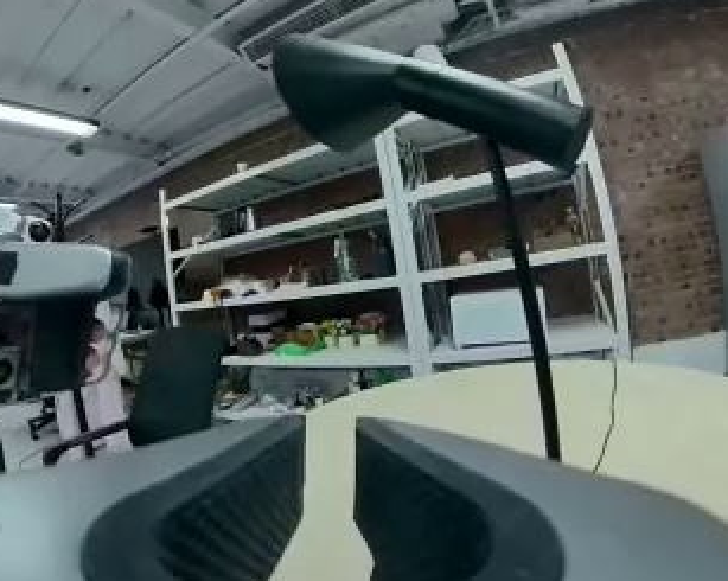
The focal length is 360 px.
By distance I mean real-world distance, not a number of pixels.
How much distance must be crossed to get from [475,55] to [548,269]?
60.60 inches

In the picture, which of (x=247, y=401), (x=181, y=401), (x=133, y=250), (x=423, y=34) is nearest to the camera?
(x=181, y=401)

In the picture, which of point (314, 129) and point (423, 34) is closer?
point (314, 129)

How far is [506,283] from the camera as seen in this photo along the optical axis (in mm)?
2246

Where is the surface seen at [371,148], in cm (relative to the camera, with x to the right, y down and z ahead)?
(5.4, -88.4, 211.7)

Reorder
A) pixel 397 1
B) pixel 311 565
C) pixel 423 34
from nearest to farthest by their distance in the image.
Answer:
pixel 311 565, pixel 397 1, pixel 423 34

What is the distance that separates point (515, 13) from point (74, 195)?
232.47 inches

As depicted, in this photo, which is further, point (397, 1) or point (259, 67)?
point (259, 67)

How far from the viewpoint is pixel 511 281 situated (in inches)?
87.91

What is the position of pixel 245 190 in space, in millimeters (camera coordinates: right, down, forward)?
(-899, -751, 2546)

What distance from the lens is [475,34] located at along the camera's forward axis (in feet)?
6.58

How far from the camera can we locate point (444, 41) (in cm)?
209.8

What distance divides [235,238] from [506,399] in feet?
6.59

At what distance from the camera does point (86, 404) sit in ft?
5.45

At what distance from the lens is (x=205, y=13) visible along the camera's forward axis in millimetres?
1739

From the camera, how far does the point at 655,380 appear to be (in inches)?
25.89

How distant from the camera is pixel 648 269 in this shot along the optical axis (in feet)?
6.17

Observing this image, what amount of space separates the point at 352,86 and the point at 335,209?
2.42 metres

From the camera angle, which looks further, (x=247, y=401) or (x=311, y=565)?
(x=247, y=401)

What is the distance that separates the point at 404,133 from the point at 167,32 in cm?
176.2

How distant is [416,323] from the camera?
6.052 feet

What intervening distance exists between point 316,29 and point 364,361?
6.614ft

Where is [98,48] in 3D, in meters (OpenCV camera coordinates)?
(-1.823, -1.640, 1.739)
